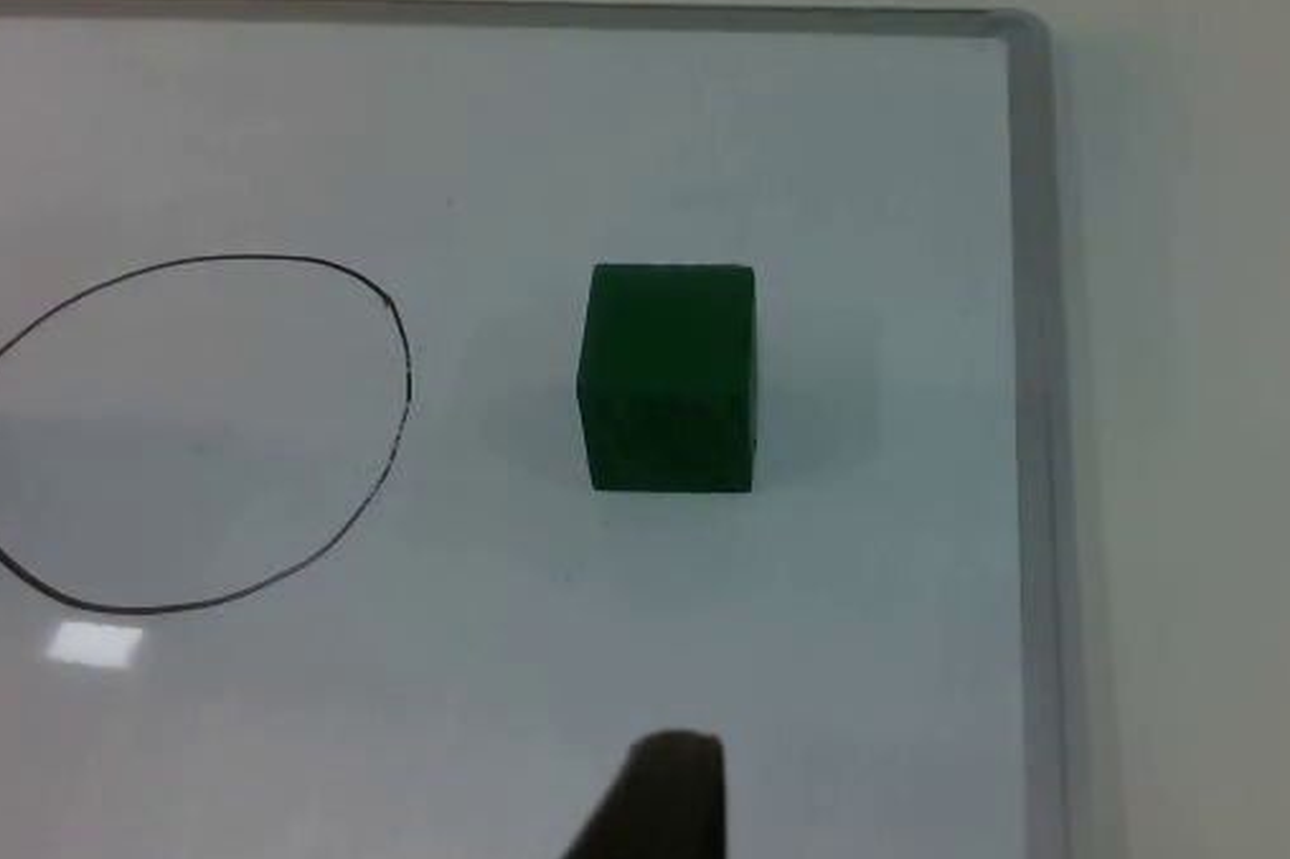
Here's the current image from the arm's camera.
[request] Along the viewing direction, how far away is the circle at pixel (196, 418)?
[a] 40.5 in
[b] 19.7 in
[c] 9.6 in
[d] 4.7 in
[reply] [b]
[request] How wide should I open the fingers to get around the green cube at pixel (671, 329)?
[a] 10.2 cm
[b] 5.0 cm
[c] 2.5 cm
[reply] [b]
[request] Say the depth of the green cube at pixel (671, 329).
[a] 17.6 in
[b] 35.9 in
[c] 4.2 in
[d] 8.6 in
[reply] [a]
